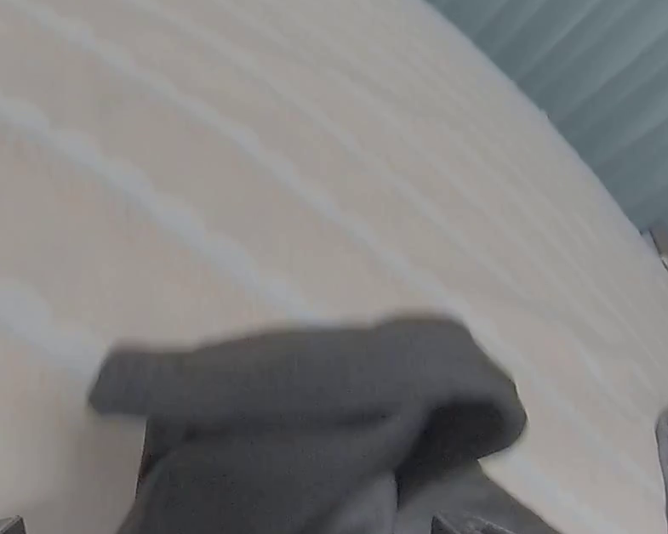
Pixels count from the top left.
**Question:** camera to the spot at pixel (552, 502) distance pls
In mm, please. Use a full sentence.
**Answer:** The camera is separated from the spot at pixel (552, 502) by 257 mm.

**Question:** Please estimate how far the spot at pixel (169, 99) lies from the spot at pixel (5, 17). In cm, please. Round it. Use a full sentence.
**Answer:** The distance of the spot at pixel (169, 99) from the spot at pixel (5, 17) is about 11 cm.

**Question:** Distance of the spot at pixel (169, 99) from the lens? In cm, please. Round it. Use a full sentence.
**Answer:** From where the picture was taken, the spot at pixel (169, 99) is about 22 cm away.

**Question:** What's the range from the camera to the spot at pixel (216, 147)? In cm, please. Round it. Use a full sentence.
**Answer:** The spot at pixel (216, 147) appears at a camera distance of 22 cm.

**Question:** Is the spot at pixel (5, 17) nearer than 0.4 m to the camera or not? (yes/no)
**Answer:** yes

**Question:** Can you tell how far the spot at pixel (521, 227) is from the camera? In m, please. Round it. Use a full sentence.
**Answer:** The spot at pixel (521, 227) lies at roughly 0.45 m from the camera.

